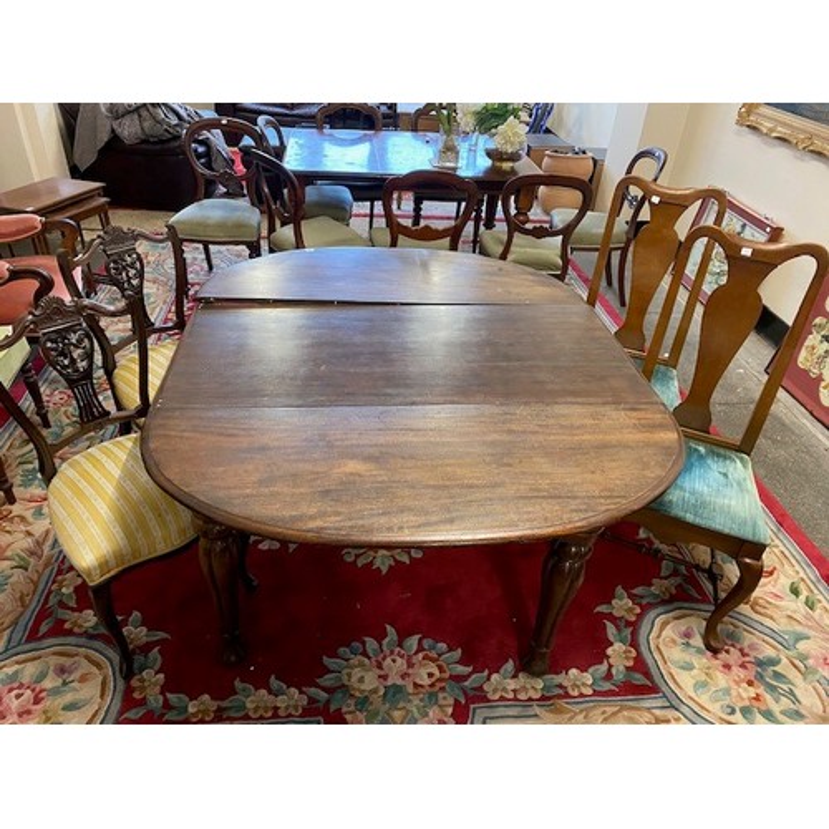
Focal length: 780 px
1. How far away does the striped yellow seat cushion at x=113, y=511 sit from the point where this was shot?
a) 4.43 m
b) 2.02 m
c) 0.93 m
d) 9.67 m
b
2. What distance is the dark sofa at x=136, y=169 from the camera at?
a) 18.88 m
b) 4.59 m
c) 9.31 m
b
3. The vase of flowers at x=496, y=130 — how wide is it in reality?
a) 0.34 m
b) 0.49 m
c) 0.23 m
a
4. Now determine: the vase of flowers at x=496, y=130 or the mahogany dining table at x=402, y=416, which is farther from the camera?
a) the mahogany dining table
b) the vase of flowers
b
